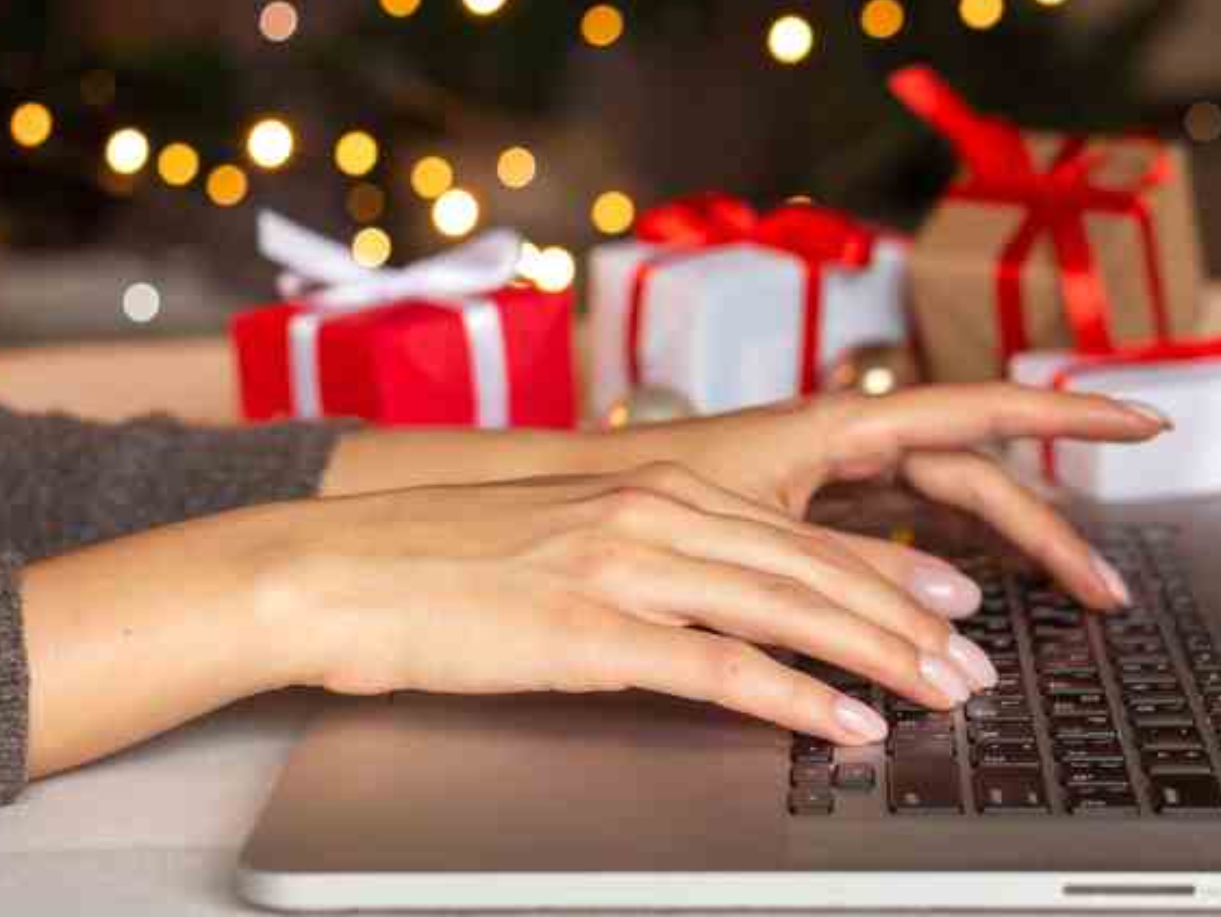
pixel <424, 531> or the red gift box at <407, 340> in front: pixel <424, 531>
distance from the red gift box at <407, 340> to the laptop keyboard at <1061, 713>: 305 millimetres
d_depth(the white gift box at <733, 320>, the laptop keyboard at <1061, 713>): 287 millimetres
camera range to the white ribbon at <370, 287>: 1107 millimetres
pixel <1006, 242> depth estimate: 1160 millimetres
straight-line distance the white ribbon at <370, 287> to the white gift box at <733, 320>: 118 millimetres
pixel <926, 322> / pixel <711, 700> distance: 353 millimetres
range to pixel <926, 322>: 1174 millimetres
